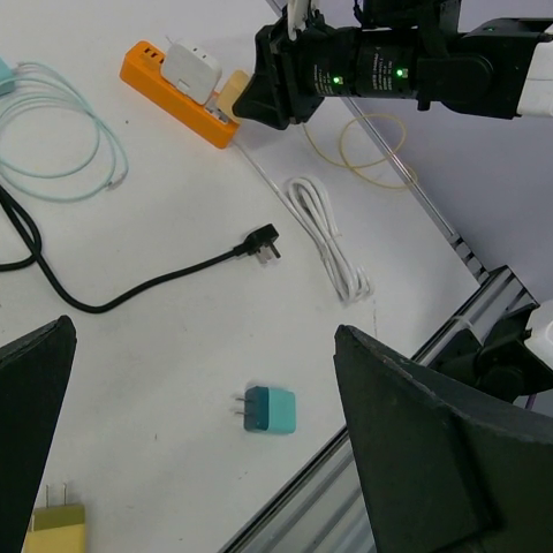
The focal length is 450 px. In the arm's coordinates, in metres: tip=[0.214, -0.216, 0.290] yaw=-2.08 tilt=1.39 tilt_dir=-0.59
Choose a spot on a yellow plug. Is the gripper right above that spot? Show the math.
Yellow plug: at (55, 530)
Spot straight below the gripper: (76, 442)
Offset right in the picture ≈ -0.009 m
Offset up in the picture ≈ -0.064 m
Picture right, in the arm's axes = (cos(yaw), sin(yaw)) = (cos(-2.08), sin(-2.08)) = (-0.487, -0.873)
Picture up, in the arm's axes = (-sin(yaw), cos(yaw)) = (0.873, -0.487)
Move = offset right × picture right + offset up × picture up = -0.009 × (-0.487, -0.873) + (-0.064) × (0.873, -0.487) = (-0.051, 0.039) m
Goal = tip + move = (0.214, -0.216) + (-0.051, 0.039) = (0.163, -0.177) m
Length of the move = √((-0.051)² + 0.039²) = 0.064 m
Lined up (within 0.02 m)? 0.064 ≥ 0.02, so no
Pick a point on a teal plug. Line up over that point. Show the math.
Teal plug: at (267, 406)
Spot straight below the gripper: (76, 442)
Offset right in the picture ≈ 0.168 m
Offset up in the picture ≈ 0.042 m
Picture right, in the arm's axes = (cos(yaw), sin(yaw)) = (cos(-2.08), sin(-2.08)) = (-0.487, -0.873)
Picture up, in the arm's axes = (-sin(yaw), cos(yaw)) = (0.873, -0.487)
Move = offset right × picture right + offset up × picture up = 0.168 × (-0.487, -0.873) + 0.042 × (0.873, -0.487) = (-0.045, -0.167) m
Goal = tip + move = (0.214, -0.216) + (-0.045, -0.167) = (0.169, -0.383) m
Length of the move = √((-0.045)² + (-0.167)²) = 0.173 m
Lined up before the move (within 0.02 m)? 0.173 ≥ 0.02, so no
